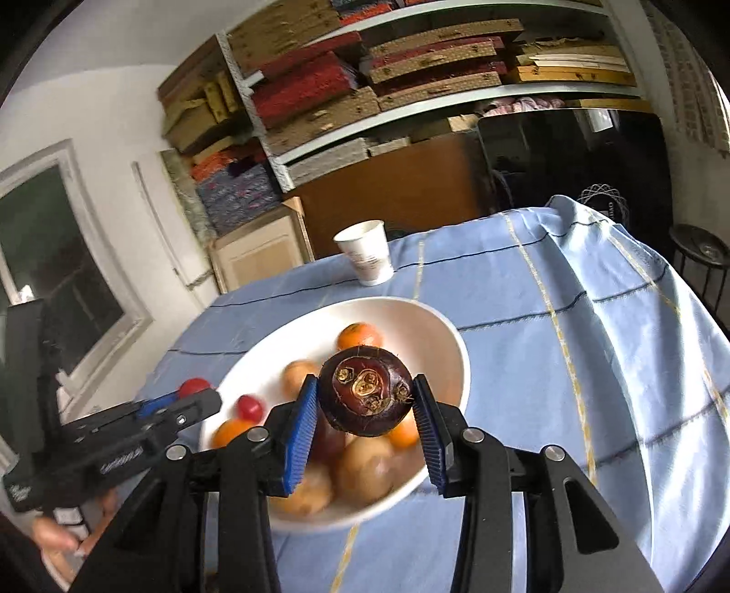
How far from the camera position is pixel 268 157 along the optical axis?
1158 millimetres

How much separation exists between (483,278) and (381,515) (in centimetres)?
29.2

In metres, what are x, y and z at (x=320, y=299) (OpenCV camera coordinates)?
(-0.075, -0.019, 0.451)

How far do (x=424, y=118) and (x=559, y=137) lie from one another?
0.59 m

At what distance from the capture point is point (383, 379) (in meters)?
0.11

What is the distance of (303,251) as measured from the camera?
50.77 inches

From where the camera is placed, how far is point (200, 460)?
6.4 cm

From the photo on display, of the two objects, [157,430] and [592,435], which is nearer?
[157,430]

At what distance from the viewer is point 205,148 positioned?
4.288 ft

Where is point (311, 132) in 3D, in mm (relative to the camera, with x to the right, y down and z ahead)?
(-244, -787, 1046)

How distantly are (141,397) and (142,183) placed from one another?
52.35 inches

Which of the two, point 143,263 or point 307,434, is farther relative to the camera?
point 143,263

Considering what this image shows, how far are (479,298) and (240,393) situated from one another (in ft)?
0.96

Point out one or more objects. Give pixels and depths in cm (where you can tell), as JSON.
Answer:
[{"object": "red tomato", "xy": [194, 388]}, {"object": "plate", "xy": [450, 347], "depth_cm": 22.1}, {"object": "dark brown round fruit", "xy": [365, 392], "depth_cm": 10.5}]

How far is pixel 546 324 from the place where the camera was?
0.765 ft

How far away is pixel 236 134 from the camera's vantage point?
1326mm

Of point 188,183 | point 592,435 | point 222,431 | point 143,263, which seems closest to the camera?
point 592,435

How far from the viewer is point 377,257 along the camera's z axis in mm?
402
